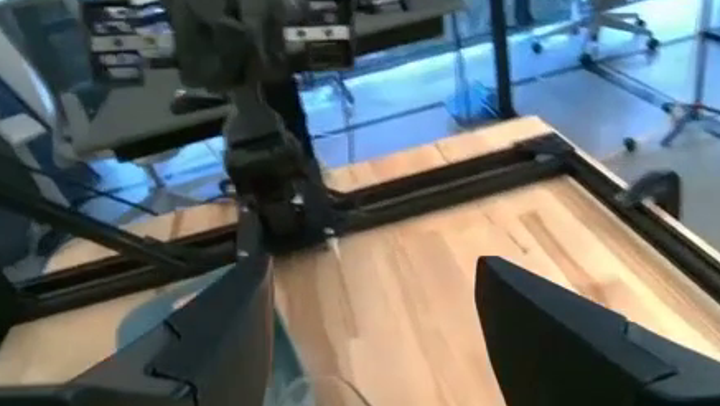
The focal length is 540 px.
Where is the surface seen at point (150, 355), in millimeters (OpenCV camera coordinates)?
(-25, 18, 63)

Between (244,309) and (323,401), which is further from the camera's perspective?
(323,401)

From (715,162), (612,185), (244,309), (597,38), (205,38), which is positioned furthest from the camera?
(597,38)

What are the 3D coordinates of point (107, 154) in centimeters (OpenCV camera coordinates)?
(-48.8, -9.4, 100.5)

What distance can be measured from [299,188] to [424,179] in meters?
0.17

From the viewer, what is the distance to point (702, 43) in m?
2.30

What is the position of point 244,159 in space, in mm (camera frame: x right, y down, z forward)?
(-128, -49, 585)

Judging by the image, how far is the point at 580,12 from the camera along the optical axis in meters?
3.24

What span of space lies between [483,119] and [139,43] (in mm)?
2565

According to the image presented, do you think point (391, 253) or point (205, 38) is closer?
point (205, 38)

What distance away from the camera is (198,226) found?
755 millimetres

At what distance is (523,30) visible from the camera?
363.4 centimetres

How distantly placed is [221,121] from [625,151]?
190.5 centimetres

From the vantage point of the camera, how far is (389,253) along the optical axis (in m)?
0.62

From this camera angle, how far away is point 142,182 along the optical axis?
8.693ft

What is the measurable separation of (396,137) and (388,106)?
0.43 metres

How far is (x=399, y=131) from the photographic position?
2794mm

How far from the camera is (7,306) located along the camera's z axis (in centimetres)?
63.4

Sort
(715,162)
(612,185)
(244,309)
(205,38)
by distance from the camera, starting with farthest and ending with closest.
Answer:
1. (715,162)
2. (612,185)
3. (205,38)
4. (244,309)

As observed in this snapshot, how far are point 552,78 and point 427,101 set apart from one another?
73.3cm

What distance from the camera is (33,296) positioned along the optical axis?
0.66 metres

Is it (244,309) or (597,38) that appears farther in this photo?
(597,38)
